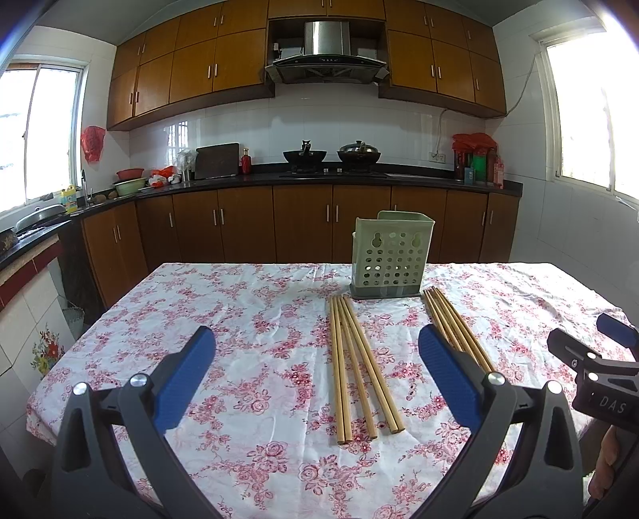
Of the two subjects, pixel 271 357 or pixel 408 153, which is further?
pixel 408 153

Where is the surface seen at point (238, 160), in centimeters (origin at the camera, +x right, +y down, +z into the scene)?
(-67.5, -84.4, 188.0)

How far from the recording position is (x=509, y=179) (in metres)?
1.562

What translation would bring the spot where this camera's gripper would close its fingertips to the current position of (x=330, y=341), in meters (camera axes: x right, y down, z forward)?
(0.017, 0.074, 0.188)

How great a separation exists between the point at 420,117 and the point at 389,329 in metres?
2.136

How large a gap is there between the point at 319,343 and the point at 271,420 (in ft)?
0.436

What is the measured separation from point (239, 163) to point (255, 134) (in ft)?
0.954

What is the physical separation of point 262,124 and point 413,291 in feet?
6.443

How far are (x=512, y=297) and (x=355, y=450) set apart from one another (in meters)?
0.457

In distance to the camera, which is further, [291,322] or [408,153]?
[408,153]

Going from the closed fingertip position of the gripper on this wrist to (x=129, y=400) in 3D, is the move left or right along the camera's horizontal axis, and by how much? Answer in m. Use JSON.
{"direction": "left", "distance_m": 0.061}

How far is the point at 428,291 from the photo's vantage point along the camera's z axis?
427 mm

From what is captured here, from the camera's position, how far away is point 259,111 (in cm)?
178.0

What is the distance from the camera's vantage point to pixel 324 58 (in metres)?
1.238

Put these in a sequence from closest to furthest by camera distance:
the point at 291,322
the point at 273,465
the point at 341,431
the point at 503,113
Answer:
the point at 273,465, the point at 341,431, the point at 291,322, the point at 503,113

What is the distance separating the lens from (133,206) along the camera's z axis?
4.855 ft

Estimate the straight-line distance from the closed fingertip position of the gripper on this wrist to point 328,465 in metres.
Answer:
0.144

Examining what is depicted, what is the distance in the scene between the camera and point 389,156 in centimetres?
191.9

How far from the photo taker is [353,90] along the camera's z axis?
170.8 cm

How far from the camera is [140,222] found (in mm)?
1557

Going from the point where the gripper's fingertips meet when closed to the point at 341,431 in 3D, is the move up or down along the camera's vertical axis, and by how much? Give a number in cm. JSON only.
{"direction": "down", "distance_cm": 12.3}

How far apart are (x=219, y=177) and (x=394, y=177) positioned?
1421 mm

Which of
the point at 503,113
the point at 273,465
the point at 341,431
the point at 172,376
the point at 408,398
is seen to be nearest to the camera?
the point at 172,376

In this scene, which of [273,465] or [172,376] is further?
[273,465]

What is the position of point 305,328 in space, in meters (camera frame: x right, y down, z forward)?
(-0.018, 0.098, 0.344)

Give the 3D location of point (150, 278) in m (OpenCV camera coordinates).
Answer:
(-0.392, 0.042, 0.478)

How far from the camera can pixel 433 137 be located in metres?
1.832
